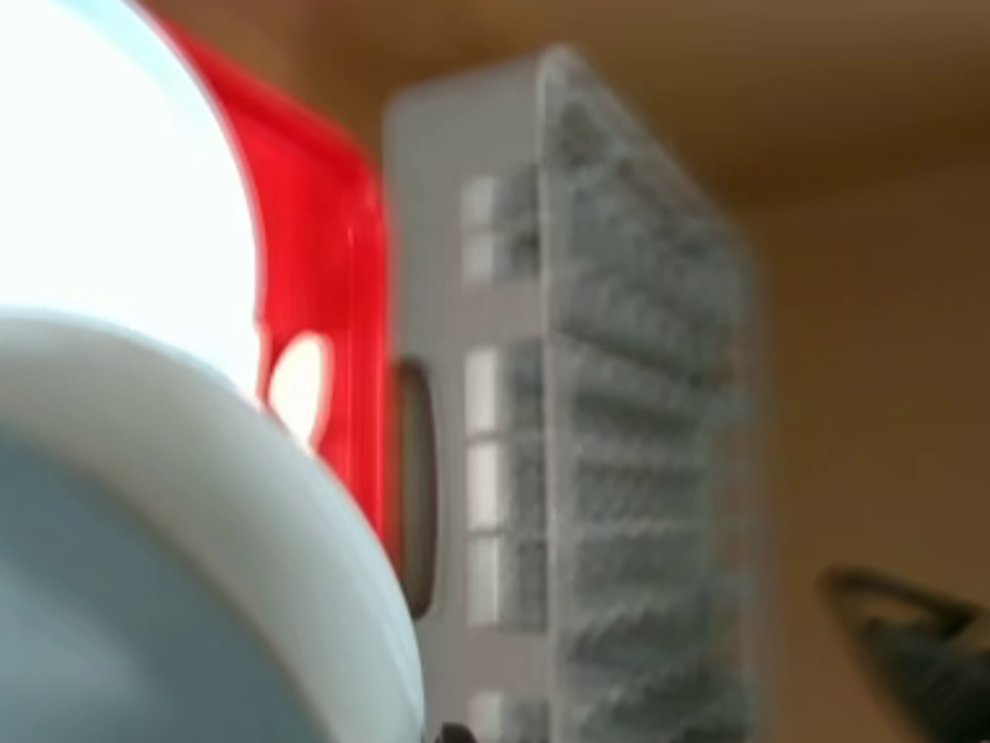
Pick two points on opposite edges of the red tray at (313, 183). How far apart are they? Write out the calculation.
True size ≈ 23.0 cm
Edge pixels: (270, 87), (383, 538)
Size in the image = sqrt((383 - 270)^2 + (538 - 87)^2) = 465 px
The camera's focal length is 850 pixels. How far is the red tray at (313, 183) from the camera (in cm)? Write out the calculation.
Distance from the camera = focal length * true size / size in the image = 850 * 23.0 / 465 = 42.0 cm
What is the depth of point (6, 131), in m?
0.289
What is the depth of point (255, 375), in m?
0.382
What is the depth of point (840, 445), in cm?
92.5
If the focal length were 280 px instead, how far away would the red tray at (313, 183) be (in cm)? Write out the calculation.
Distance from the camera = focal length * true size / size in the image = 280 * 23.0 / 465 = 13.8 cm
